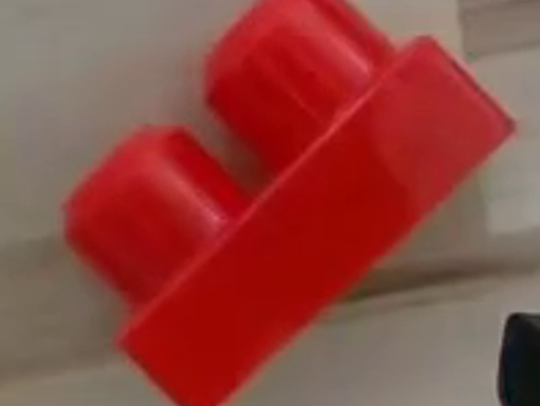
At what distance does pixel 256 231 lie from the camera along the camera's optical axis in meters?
0.130

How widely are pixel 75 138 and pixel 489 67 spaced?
0.074 metres

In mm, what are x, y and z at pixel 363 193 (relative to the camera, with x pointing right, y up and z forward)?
(13, 1, 131)

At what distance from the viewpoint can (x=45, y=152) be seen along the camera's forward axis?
0.156m

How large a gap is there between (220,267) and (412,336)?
55mm

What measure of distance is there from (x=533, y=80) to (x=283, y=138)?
0.053 meters

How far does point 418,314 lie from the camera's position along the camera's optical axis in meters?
0.170

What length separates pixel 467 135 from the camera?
13.0 centimetres

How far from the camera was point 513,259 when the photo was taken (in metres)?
0.170

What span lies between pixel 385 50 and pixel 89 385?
8.2cm

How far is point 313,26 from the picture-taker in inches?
5.28

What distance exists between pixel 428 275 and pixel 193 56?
0.193 ft

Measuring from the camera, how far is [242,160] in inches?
6.24

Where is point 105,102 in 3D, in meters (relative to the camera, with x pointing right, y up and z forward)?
(-0.029, 0.018, 0.156)

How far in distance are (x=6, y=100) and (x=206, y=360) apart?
6.0 centimetres

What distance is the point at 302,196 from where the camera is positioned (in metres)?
0.130

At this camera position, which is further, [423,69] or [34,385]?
[34,385]

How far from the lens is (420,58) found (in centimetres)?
12.9

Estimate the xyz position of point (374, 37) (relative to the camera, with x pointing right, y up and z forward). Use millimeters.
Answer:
(15, 25, 136)
